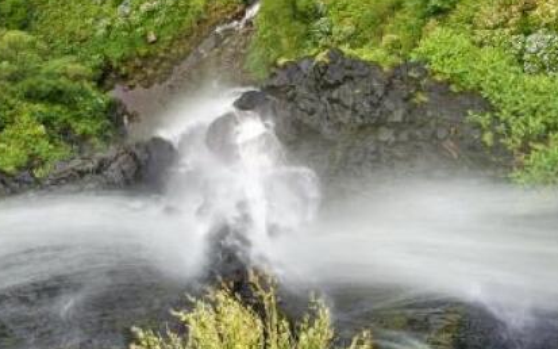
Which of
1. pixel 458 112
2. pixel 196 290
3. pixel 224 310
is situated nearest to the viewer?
pixel 224 310

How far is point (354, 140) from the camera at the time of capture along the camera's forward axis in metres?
12.5

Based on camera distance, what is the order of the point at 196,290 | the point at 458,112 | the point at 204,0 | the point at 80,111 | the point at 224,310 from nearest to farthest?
the point at 224,310 → the point at 196,290 → the point at 458,112 → the point at 80,111 → the point at 204,0

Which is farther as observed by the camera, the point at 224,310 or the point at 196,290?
the point at 196,290

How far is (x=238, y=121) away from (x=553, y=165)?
21.2ft

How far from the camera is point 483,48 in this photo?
12.9m

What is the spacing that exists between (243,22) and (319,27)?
342 cm

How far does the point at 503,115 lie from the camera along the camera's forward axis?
11.7 meters

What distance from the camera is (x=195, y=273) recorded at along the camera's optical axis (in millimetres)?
10535

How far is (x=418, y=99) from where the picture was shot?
495 inches

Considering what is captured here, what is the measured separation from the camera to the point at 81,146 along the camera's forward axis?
1577 centimetres

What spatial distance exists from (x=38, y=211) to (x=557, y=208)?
30.5 feet

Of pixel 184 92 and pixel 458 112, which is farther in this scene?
pixel 184 92

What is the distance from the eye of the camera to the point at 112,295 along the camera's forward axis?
33.5 ft

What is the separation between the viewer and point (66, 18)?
63.6 feet

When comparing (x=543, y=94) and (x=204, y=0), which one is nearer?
(x=543, y=94)

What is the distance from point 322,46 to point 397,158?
5315 mm

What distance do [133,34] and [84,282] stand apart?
34.2 ft

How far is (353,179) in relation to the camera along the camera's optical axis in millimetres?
11956

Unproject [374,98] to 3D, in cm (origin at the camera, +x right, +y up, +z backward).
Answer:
(190, 152, -1281)

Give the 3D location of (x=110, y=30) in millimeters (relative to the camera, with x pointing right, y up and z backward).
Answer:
(-5092, 4337, -19165)

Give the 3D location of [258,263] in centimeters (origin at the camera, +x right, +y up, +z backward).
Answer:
(-33, -142, -1048)

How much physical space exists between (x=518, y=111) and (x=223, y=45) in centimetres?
963
